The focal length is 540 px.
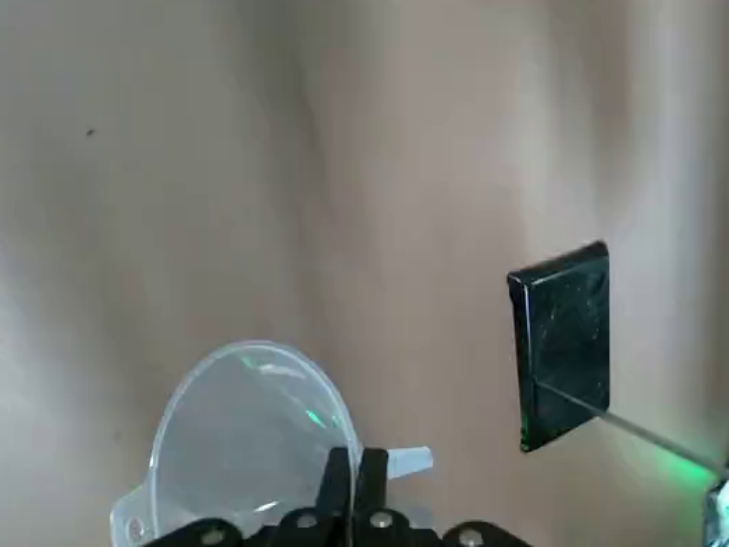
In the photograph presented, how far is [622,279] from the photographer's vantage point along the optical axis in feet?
1.976

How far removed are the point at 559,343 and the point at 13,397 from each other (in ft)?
1.561

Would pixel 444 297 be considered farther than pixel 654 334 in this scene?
No

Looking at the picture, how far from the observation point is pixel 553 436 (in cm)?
58.6

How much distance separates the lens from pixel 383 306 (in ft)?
1.519

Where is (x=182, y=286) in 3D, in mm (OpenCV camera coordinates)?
(-127, 9, 384)

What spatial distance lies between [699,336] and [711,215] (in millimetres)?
164

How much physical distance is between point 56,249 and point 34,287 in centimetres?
2.7

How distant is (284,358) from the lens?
202 mm

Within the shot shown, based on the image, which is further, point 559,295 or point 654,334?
point 654,334

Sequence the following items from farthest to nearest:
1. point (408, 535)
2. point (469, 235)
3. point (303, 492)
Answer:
point (469, 235) > point (303, 492) > point (408, 535)

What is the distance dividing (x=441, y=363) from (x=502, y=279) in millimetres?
102

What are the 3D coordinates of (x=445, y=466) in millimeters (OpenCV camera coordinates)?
(83, 196, 533)

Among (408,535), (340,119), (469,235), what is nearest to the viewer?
(408,535)

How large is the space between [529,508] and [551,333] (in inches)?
8.78

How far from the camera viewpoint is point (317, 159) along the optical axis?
41.1cm

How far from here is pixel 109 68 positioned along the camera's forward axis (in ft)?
1.118

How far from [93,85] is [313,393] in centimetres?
25.3

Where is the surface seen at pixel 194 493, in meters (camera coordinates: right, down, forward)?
(-0.064, 0.083, 0.203)

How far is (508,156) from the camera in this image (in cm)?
49.3

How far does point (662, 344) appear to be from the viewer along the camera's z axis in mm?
664

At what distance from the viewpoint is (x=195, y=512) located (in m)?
0.203
